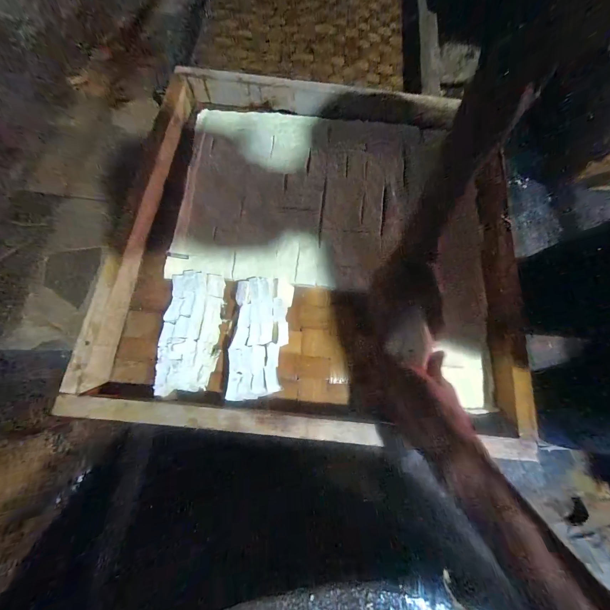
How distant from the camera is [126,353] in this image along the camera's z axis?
0.399m

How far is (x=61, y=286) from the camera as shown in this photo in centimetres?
51.1

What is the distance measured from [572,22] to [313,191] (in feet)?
1.535

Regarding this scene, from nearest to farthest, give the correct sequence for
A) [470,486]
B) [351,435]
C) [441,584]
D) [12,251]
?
[470,486], [351,435], [441,584], [12,251]

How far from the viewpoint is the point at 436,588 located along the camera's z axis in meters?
0.372

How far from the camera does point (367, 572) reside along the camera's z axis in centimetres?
38.5

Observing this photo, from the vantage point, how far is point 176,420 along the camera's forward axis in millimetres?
336

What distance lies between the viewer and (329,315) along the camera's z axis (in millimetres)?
432

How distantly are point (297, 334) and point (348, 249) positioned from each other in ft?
0.539

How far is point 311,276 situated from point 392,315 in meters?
0.140

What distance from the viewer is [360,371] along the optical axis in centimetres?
39.9

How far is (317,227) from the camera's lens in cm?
46.2

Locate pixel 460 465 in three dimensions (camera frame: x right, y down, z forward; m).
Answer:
(0.146, 0.150, 0.256)

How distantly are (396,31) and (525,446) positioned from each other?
99.0 centimetres

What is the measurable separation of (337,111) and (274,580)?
768mm

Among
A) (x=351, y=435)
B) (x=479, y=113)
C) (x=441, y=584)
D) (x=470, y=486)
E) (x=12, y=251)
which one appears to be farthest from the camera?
(x=12, y=251)

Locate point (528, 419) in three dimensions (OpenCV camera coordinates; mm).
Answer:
(300, 154, 368)

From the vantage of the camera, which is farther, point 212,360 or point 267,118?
point 267,118

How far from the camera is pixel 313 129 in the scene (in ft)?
1.671

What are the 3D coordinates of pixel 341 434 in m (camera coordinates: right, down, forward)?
(0.045, 0.160, 0.339)

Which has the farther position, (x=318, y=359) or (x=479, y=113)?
(x=479, y=113)

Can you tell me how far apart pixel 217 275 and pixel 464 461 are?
38.0 cm
